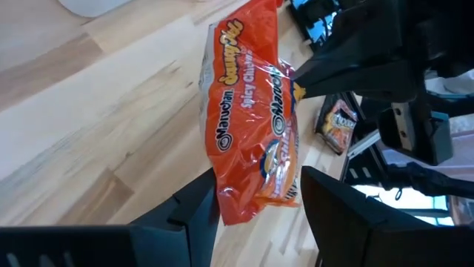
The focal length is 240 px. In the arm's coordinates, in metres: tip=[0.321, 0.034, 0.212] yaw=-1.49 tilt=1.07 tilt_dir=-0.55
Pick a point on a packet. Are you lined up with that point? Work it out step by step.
Packet: pixel (250, 93)
Where the gripper would land if it went straight down: (261, 177)
Offset right in the picture ≈ -0.011 m
Offset up in the picture ≈ 0.039 m
Picture right, in the arm's axes = (cos(yaw), sin(yaw)) = (cos(-1.49), sin(-1.49)) = (0.081, -0.997)
Picture up, in the arm's axes = (-sin(yaw), cos(yaw)) = (0.997, 0.081)
Move = offset right × picture right + offset up × picture up = -0.011 × (0.081, -0.997) + 0.039 × (0.997, 0.081) = (0.038, 0.014) m
Target = tip + move = (0.321, 0.034) + (0.038, 0.014) = (0.359, 0.048) m
Length of the move = √(0.038² + 0.014²) = 0.040 m
Lined up (within 0.02 m)? 0.040 ≥ 0.02, so no
